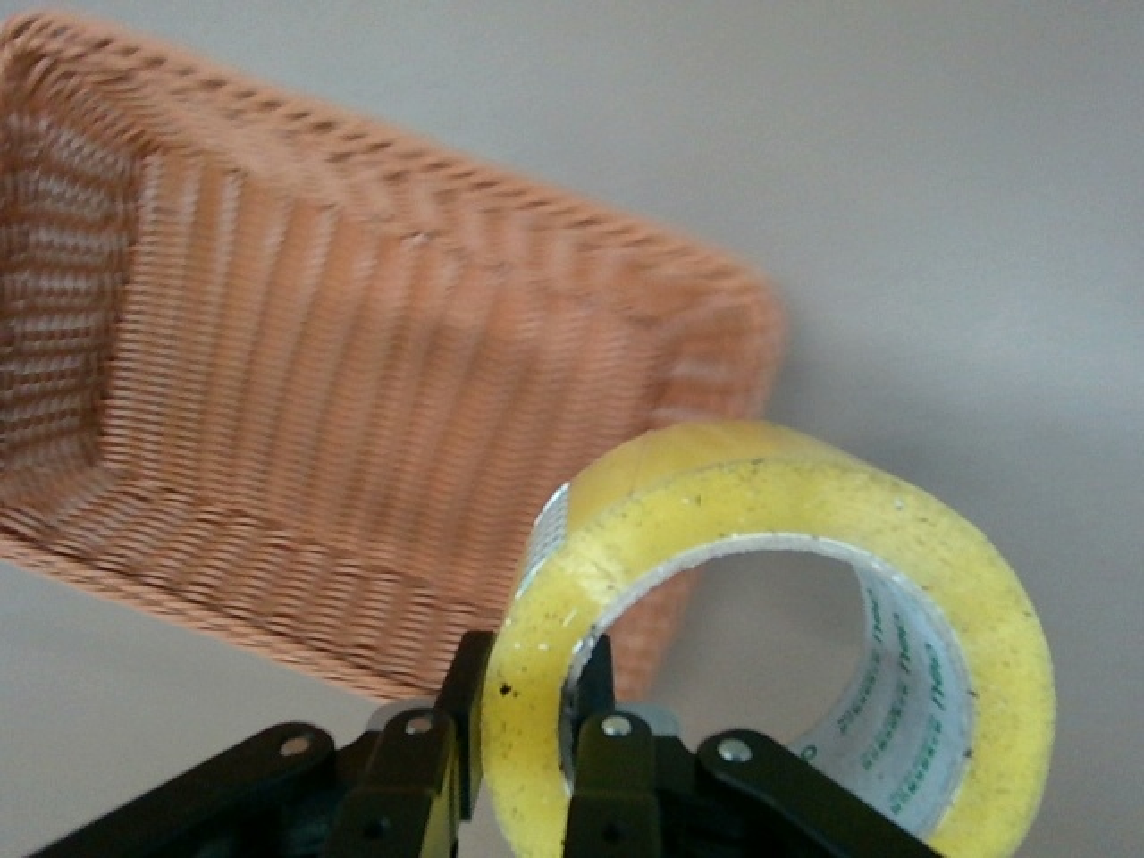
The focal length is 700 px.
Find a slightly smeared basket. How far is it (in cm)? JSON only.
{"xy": [315, 349], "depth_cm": 35.1}
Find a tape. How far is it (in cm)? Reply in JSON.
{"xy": [939, 728], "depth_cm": 14.2}
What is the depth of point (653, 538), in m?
0.126
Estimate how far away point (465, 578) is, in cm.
37.2
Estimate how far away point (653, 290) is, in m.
0.302
